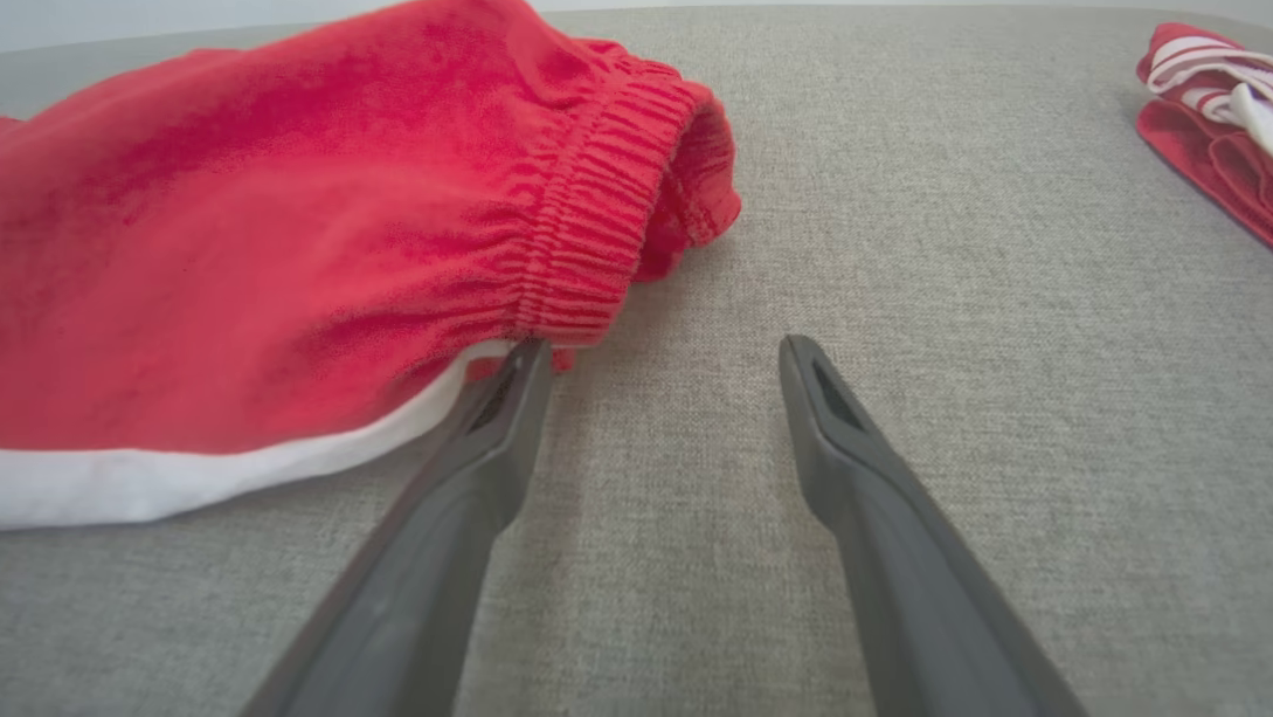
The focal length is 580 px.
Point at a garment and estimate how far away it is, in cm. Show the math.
Location: (281, 227)
Edge pixels: (260, 48), (366, 458)
Size in the image = sqrt((366 - 260)^2 + (458 - 48)^2) = 423 px
Physical size: about 8.8 cm
Depth = focal length * physical size / size in the image = 580 * 8.8 / 423 = 12.1 cm
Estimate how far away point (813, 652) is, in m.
0.099
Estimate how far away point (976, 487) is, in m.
0.116
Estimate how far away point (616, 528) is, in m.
0.113
